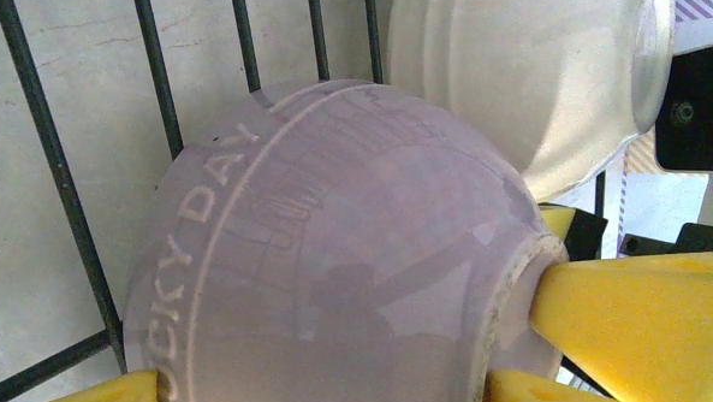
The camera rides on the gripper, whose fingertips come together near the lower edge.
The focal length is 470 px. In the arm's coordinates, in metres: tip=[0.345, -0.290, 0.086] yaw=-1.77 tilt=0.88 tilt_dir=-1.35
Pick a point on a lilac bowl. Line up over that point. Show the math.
Lilac bowl: pixel (328, 289)
Spot straight below the gripper: (325, 398)
Gap right in the picture ≈ -0.005 m
Gap up in the picture ≈ 0.025 m
Picture right, in the arm's axes = (cos(yaw), sin(yaw)) = (cos(-1.77), sin(-1.77)) = (-0.198, -0.980)
Picture up, in the arm's axes = (-sin(yaw), cos(yaw)) = (0.980, -0.198)
Move = gap right × picture right + gap up × picture up = -0.005 × (-0.198, -0.980) + 0.025 × (0.980, -0.198) = (0.025, 0.000) m
Target = tip + move = (0.345, -0.290) + (0.025, 0.000) = (0.370, -0.290) m
Length of the move = √(0.025² + 0.000²) = 0.025 m
Already lined up (within 0.02 m)? 0.025 ≥ 0.02, so no
